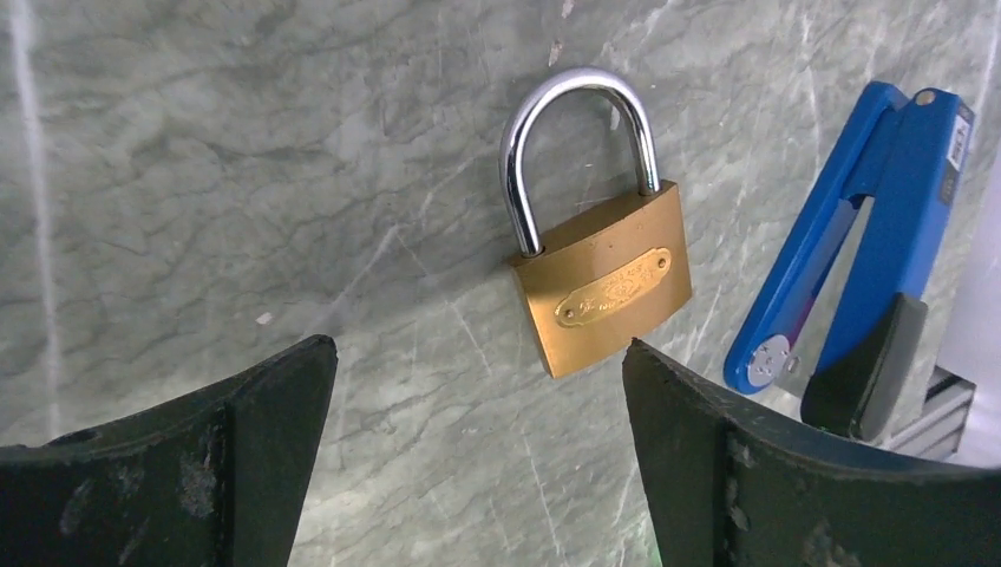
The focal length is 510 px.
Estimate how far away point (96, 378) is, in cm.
13.5
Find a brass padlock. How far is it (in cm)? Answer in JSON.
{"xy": [602, 271], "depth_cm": 17.3}
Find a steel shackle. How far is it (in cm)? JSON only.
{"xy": [582, 77], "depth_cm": 15.4}
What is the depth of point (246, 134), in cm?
12.9
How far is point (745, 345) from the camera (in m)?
0.24
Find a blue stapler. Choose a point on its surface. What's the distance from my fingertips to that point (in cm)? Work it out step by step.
Where the fingertips would meet: pixel (478, 346), depth ≈ 14.9 cm
Blue stapler: pixel (898, 154), depth ≈ 20.9 cm
Forward = object depth − fingertip depth = 20.9 − 14.9 = 6.0 cm
Right of the fingertips ≈ 17.2 cm
Down from the fingertips ≈ -7.2 cm
Distance = √(forward² + right² + down²) = √(6.0² + 17.2² + (-7.2)²) = 19.6 cm
